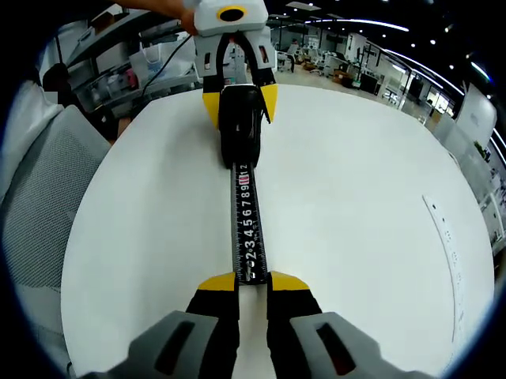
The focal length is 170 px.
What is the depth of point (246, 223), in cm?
14.0
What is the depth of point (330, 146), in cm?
23.7
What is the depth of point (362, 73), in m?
3.05
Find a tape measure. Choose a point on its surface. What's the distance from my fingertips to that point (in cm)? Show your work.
Where the fingertips would meet: pixel (261, 271), depth: about 12.5 cm
Tape measure: pixel (250, 262), depth: about 12.0 cm
Ahead = object depth - fingertip depth = 12.0 - 12.5 = -0.5 cm
Right of the fingertips: about -0.9 cm
Down from the fingertips: about -1.0 cm
Distance = sqrt(ahead^2 + right^2 + down^2) = sqrt((-0.5)^2 + (-0.9)^2 + (-1.0)^2) = 1.4 cm
